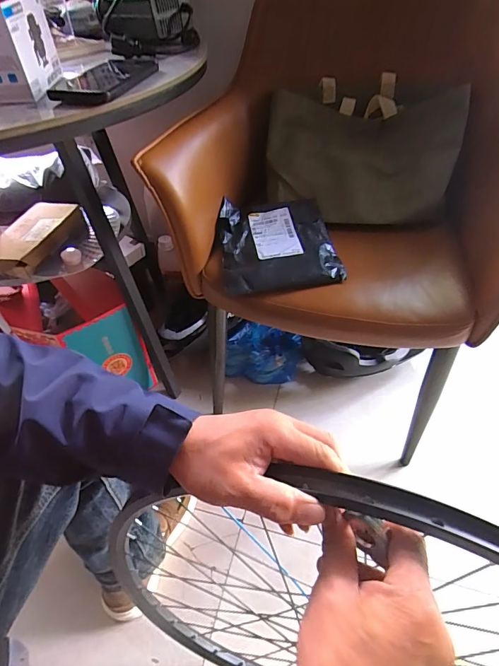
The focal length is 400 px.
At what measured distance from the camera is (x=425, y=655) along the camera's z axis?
0.23m

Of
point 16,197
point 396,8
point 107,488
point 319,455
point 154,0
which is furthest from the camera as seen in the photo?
point 16,197

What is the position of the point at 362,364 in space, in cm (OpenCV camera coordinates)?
(26.3, 7.3, 91.9)

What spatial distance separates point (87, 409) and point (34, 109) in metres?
0.37

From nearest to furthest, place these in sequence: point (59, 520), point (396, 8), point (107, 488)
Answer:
point (59, 520), point (107, 488), point (396, 8)

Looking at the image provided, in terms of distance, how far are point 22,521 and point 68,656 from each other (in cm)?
44.7

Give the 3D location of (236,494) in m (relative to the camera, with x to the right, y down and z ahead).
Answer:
(-0.009, 0.115, 0.282)

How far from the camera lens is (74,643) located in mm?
668

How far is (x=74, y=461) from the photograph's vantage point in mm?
323

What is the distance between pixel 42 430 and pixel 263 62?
26.77 inches

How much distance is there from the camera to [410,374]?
101.8 centimetres

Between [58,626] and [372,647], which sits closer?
[372,647]

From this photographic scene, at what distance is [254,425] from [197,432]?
0.147 ft

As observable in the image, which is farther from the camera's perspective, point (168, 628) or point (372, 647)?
point (168, 628)

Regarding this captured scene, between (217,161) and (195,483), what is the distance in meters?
0.59

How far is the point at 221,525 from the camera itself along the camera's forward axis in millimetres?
801

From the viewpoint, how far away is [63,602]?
2.322 feet

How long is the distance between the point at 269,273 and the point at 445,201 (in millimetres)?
338

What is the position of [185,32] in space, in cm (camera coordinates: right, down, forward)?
(-9.9, -46.7, 61.5)

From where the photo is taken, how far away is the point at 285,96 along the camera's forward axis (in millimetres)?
720

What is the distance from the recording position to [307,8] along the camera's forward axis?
0.63m

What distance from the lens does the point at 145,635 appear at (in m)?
0.67

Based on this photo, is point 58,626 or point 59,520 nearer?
point 59,520
